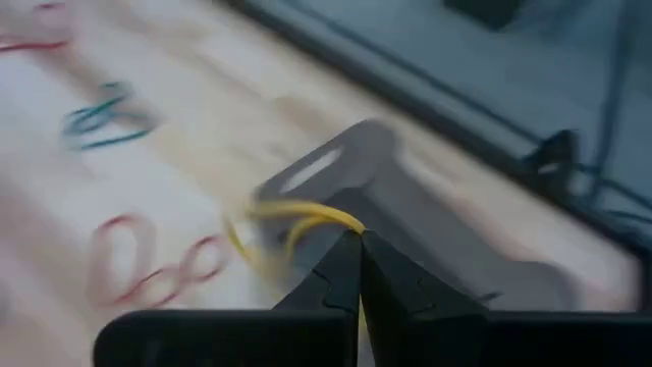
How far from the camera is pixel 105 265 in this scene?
0.25 metres

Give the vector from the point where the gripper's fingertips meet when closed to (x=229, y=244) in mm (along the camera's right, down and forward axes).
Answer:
(-91, 30, 164)

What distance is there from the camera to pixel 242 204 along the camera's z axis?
0.970ft

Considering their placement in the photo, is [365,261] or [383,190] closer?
[365,261]

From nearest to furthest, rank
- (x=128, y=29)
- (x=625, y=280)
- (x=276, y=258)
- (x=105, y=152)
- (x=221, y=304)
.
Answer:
(x=221, y=304) → (x=276, y=258) → (x=105, y=152) → (x=625, y=280) → (x=128, y=29)

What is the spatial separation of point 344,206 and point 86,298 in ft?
0.70

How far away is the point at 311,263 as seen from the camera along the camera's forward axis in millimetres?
277

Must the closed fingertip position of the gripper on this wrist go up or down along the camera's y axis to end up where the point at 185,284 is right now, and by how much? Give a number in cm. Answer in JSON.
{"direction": "down", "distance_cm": 5.7}

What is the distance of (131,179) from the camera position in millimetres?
289

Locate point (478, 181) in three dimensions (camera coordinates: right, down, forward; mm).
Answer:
(166, -3, 363)

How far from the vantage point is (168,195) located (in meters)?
0.29

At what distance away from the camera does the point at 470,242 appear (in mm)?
317

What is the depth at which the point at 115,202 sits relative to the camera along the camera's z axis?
27.5cm

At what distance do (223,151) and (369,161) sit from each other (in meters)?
0.15

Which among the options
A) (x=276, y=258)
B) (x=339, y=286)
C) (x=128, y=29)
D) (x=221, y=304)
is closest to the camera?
(x=339, y=286)

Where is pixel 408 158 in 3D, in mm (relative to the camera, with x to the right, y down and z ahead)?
(89, -29, 364)

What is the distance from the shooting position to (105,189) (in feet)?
0.92

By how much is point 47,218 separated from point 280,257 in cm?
18.5

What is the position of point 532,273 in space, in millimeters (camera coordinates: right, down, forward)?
(194, 84, 311)

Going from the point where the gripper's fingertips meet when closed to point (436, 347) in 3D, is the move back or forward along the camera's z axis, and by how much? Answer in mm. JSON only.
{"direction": "back", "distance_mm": 60}

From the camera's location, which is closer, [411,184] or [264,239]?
[264,239]

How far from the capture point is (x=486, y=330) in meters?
0.04

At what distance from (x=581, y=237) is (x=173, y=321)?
1.394 feet

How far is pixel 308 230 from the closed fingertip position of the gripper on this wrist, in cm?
18.6

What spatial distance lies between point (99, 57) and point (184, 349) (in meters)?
0.43

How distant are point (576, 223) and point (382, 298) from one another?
1.251 feet
